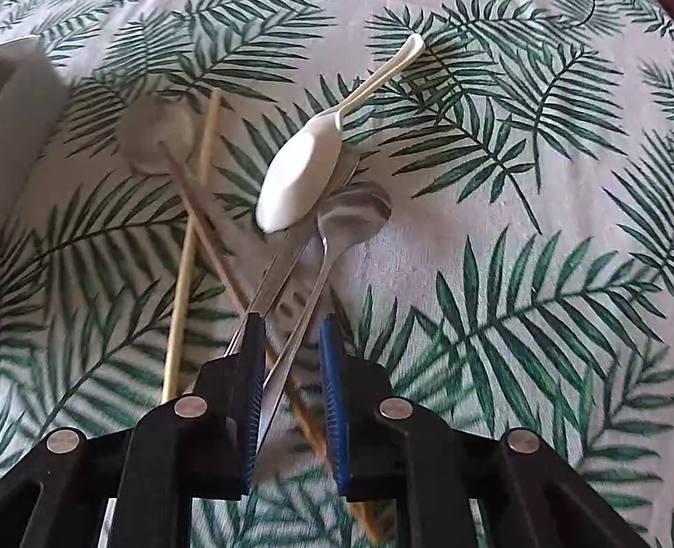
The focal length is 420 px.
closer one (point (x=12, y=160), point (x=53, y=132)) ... Point (x=12, y=160)
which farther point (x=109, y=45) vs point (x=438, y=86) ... Point (x=109, y=45)
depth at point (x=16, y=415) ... 0.148 metres
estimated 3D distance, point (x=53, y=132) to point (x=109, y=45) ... 0.094 metres
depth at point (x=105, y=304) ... 0.171 metres
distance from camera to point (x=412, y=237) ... 0.177 metres
